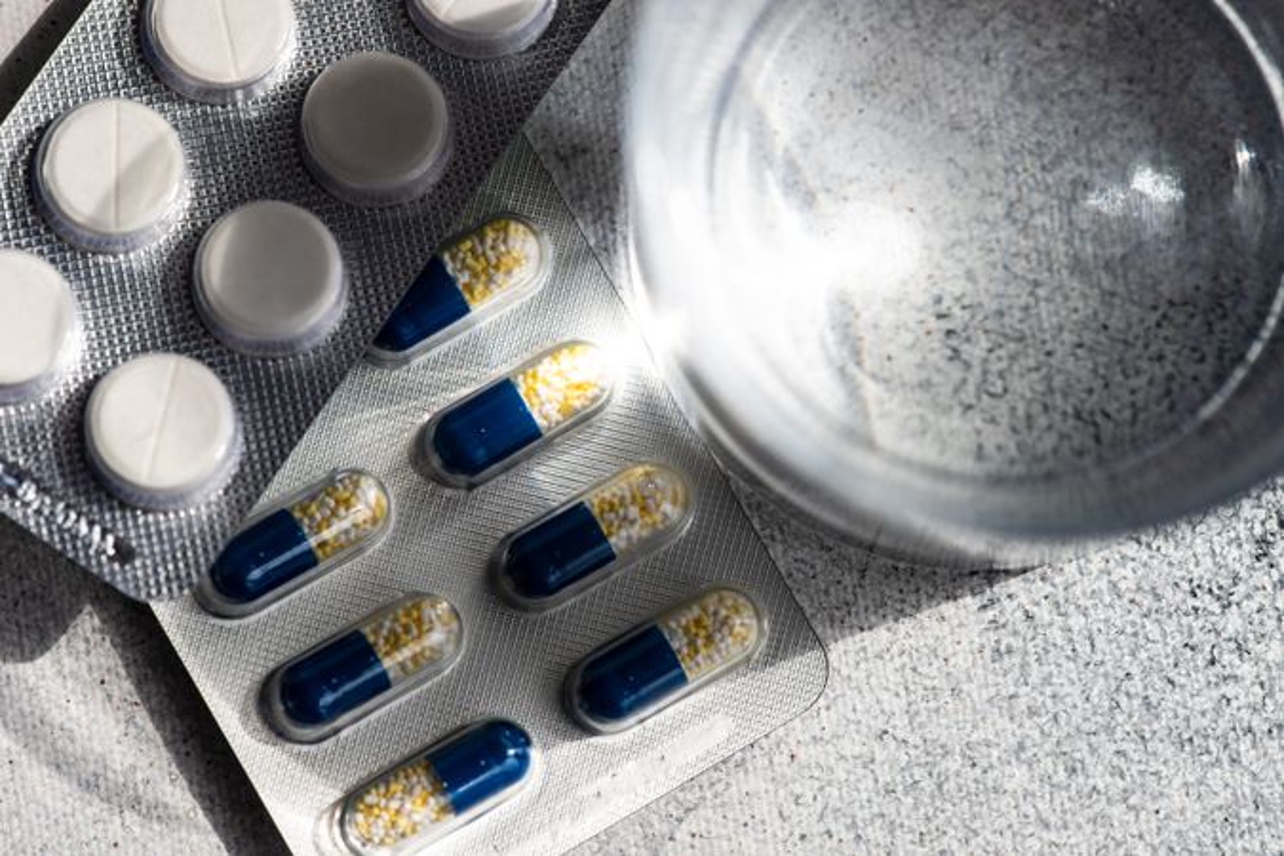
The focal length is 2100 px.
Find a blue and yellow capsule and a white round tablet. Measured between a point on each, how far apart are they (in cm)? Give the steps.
Blue and yellow capsule: pixel (364, 668), depth ≈ 19.4 cm
White round tablet: pixel (162, 432), depth ≈ 17.9 cm
Offset in the image plane ≈ 2.7 cm
Depth offset = 19.4 - 17.9 = 1.5 cm
Straight-line distance = sqrt(offset in the image plane^2 + depth offset^2) = sqrt(2.7^2 + 1.5^2) = 3.1 cm
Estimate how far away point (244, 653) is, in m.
0.20
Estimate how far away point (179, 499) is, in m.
0.18
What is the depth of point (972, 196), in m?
0.21
